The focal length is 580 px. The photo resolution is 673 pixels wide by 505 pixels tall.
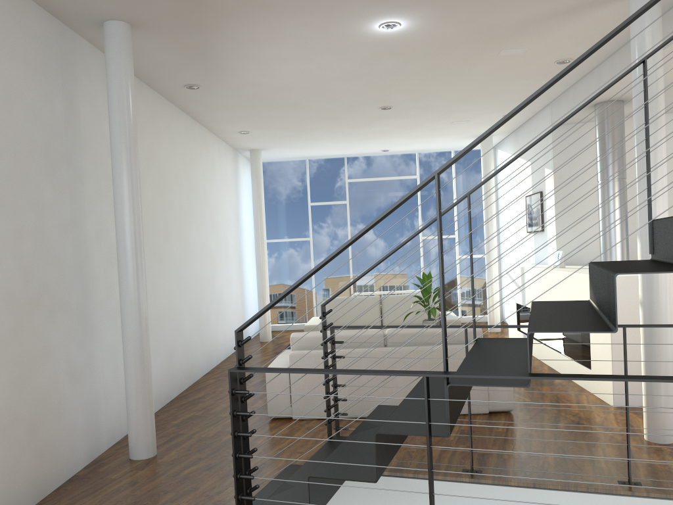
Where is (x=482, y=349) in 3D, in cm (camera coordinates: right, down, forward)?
(60, 34, 240)

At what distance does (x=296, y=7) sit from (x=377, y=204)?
5207 mm

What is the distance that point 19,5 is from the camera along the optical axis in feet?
9.04

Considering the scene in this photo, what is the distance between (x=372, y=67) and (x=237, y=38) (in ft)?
3.61

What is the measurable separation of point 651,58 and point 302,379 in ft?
8.90

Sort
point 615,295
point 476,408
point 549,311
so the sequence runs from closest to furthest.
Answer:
point 615,295
point 549,311
point 476,408

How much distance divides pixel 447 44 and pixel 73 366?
2980 millimetres

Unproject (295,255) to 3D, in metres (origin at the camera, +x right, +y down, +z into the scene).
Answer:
(-0.59, -0.18, 8.31)

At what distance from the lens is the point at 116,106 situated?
10.4ft

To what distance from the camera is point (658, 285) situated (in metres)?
3.04

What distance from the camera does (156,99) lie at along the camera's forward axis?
14.8 feet

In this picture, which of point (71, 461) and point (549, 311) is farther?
point (71, 461)

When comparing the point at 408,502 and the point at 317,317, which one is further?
the point at 317,317

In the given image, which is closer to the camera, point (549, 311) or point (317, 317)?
point (549, 311)

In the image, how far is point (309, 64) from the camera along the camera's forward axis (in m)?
4.07

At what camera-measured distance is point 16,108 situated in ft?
8.84

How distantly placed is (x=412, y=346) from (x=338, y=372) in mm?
1977

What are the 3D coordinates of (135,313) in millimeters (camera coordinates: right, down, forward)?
(-1107, 250, 3203)

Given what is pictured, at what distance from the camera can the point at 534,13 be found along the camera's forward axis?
335cm

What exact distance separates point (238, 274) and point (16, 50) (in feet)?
14.8

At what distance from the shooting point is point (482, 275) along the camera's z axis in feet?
26.9

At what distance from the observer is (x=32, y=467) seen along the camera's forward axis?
2.68 meters

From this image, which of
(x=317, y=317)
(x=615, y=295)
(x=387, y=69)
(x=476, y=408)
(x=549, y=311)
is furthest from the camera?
(x=317, y=317)
